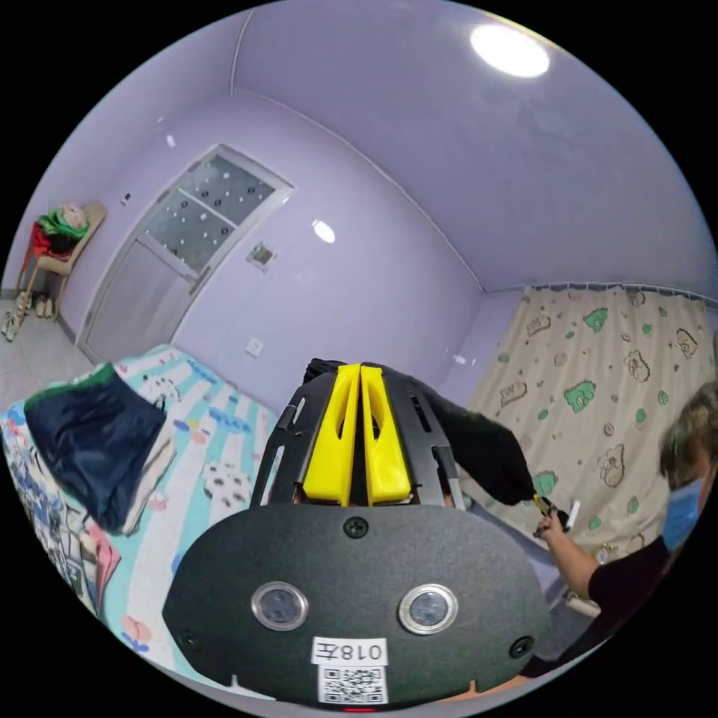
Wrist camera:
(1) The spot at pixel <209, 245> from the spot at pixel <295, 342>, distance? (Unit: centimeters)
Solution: 99.4 cm
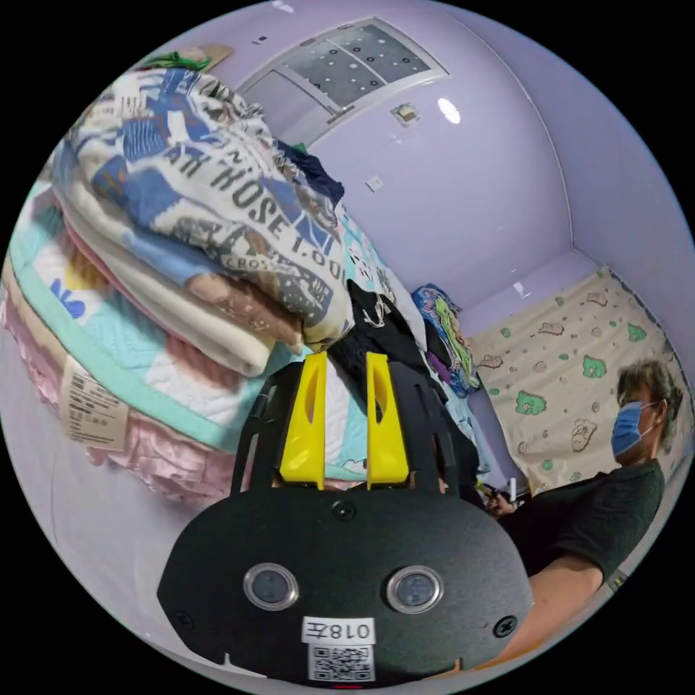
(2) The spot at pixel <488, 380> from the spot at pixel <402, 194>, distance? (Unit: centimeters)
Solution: 176.5 cm
